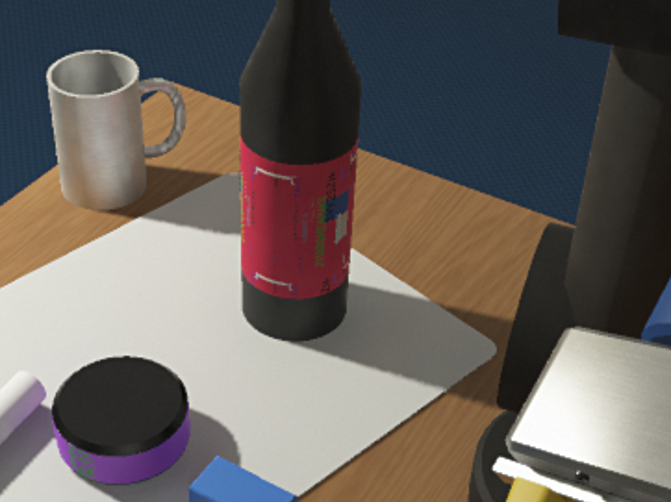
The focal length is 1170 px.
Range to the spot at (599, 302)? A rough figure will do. Approximately 560 mm.
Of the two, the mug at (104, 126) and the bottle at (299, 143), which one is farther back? The mug.
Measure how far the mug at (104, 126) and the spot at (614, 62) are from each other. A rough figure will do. Approximately 489 mm.
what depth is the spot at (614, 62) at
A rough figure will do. Approximately 482 mm.
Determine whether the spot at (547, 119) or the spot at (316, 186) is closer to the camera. The spot at (316, 186).
